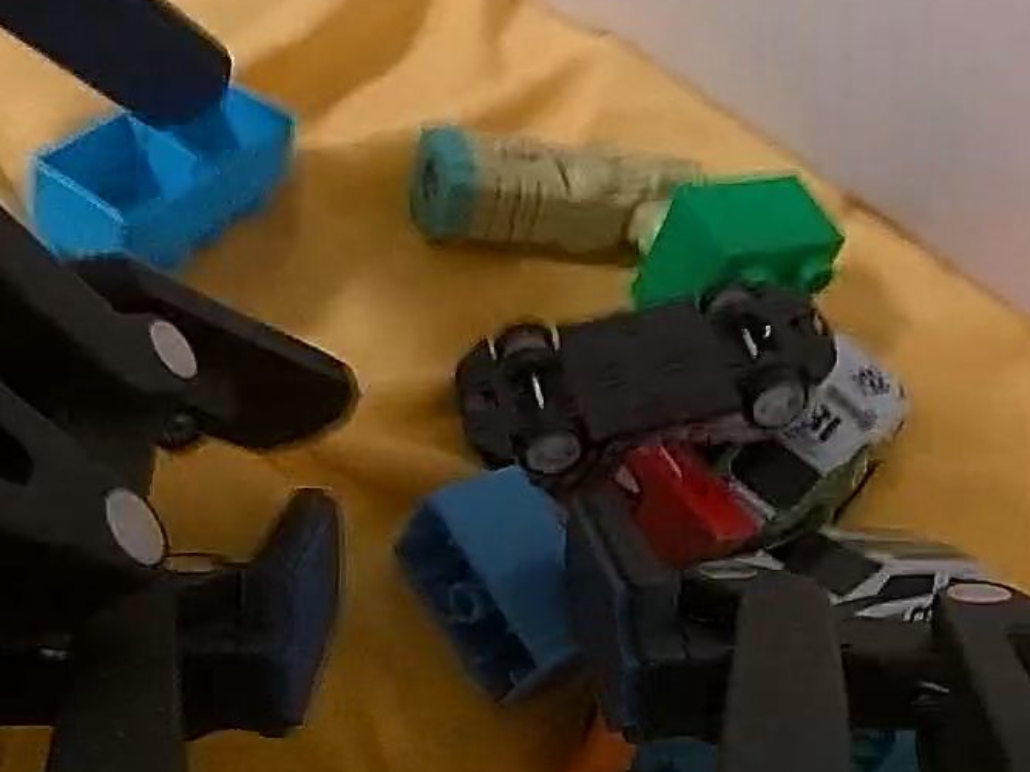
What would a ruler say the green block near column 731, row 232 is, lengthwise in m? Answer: About 0.037 m, I think.
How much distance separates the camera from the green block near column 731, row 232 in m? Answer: Depth: 0.207 m.
